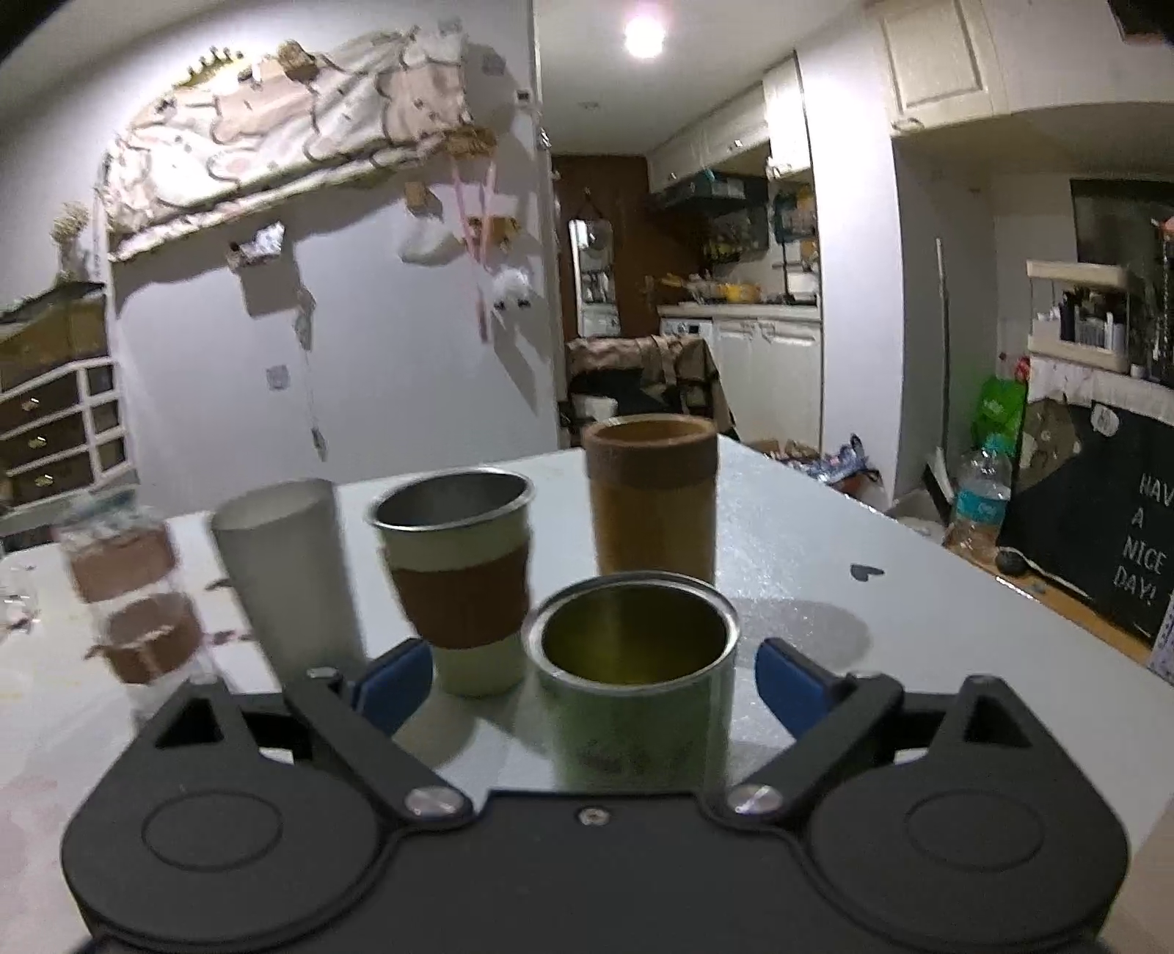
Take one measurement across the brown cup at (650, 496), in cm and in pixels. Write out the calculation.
Real size ~ 6.6 cm
Edge pixels: (589, 495), (716, 499)
Apparent size = sqrt((716 - 589)**2 + (499 - 495)**2) = 127 px
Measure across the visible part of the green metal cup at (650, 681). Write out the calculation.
Real size ~ 6.2 cm
Edge pixels: (539, 681), (733, 681)
Apparent size = 733 - 539 = 194 px
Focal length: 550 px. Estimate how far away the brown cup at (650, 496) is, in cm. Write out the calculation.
Depth = focal length * real size / apparent size = 550 * 6.6 / 127 = 28.6 cm
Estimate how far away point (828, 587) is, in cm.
34.4
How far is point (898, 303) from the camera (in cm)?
139.3
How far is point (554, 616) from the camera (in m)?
0.20
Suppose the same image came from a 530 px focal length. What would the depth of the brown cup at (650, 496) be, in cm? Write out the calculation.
Depth = focal length * real size / apparent size = 530 * 6.6 / 127 = 27.5 cm
